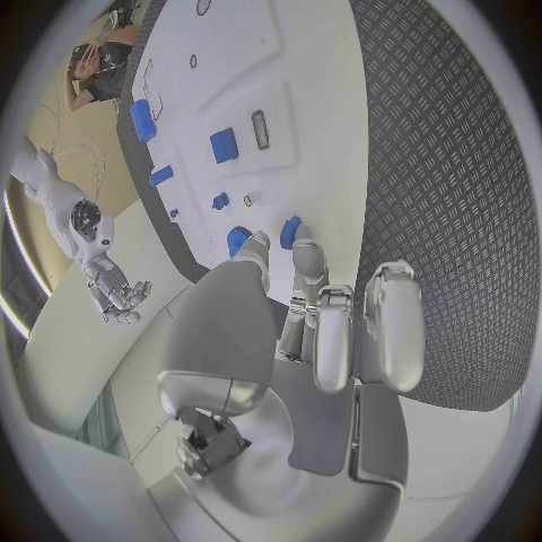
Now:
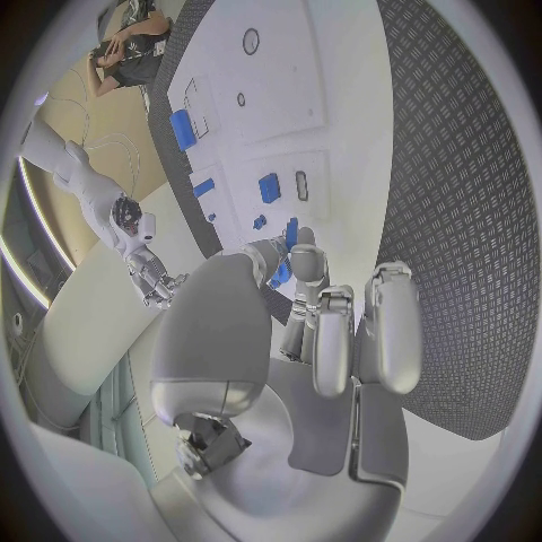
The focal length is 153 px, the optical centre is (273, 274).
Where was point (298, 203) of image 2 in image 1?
[259, 155]
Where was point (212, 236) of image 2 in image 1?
[180, 239]
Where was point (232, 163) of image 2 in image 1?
[188, 139]
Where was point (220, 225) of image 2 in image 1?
[185, 222]
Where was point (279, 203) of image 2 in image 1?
[237, 164]
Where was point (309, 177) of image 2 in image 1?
[268, 116]
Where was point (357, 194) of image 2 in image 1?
[329, 120]
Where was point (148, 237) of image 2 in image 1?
[105, 242]
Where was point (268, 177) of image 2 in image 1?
[221, 133]
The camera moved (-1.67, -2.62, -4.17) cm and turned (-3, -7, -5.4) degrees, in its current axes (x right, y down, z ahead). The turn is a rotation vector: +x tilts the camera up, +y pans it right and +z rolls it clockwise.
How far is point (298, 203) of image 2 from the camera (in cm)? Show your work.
Match in image 1: (259, 155)
Lens distortion: too large to triangulate
Estimated depth ~ 15.0 cm
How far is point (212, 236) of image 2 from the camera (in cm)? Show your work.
Match in image 1: (180, 239)
Lens distortion: too large to triangulate
Estimated depth ~ 45.8 cm
